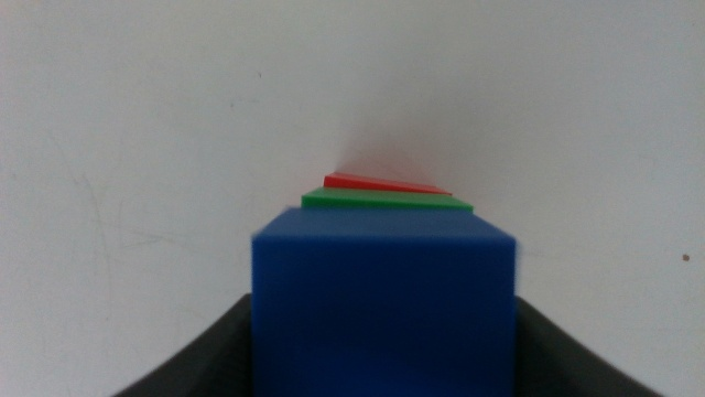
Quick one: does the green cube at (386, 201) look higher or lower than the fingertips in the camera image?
Higher.

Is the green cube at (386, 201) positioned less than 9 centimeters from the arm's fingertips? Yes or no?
Yes.

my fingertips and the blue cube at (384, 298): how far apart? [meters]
0.024

